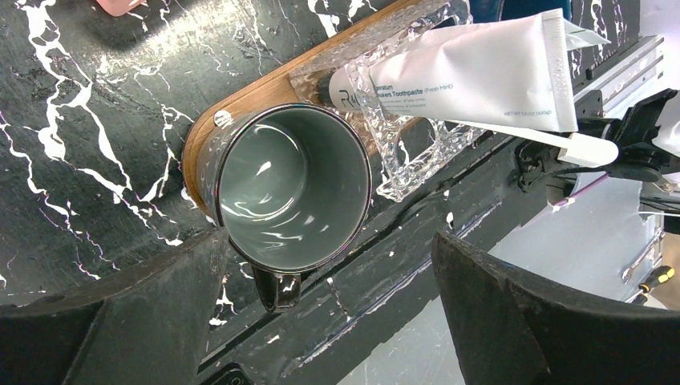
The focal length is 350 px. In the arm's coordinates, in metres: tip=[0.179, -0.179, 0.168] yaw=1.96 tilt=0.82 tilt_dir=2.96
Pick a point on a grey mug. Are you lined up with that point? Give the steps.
Grey mug: pixel (284, 172)
Where the gripper would land, going straight down: (247, 190)
Offset right in the image ≈ 0.028 m
Offset up in the image ≈ 0.011 m
Image right, in the arm's axes = (cos(yaw), sin(yaw)) = (cos(1.96), sin(1.96)) = (-0.379, 0.925)
Image up, in the arm's axes = (-sin(yaw), cos(yaw)) = (-0.925, -0.379)
Move = offset right × image right + offset up × image up = 0.028 × (-0.379, 0.925) + 0.011 × (-0.925, -0.379) = (-0.021, 0.022) m
Target = tip + move = (0.179, -0.179) + (-0.021, 0.022) = (0.158, -0.157) m
Distance to move = √((-0.021)² + 0.022²) = 0.030 m
Lined up (within 0.02 m)? 0.030 ≥ 0.02, so no
